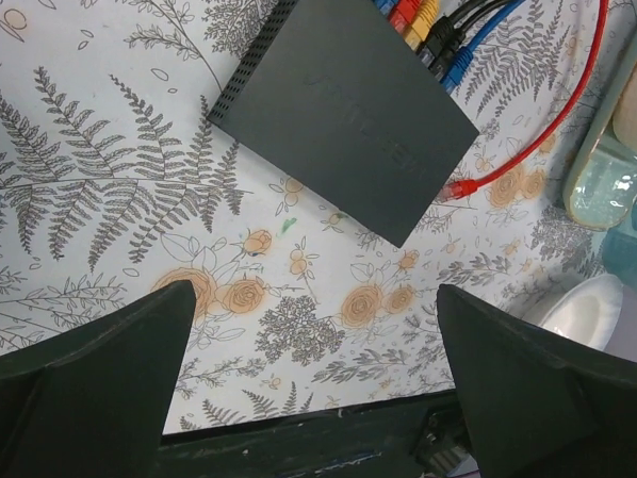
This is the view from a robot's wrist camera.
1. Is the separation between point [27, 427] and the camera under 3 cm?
No.
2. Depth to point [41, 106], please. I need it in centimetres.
18.7 cm.
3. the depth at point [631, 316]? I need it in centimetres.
60.4 cm.
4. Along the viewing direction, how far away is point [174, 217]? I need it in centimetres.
23.7 cm.
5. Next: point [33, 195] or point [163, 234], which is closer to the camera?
Point [33, 195].
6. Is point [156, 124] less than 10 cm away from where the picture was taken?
No.
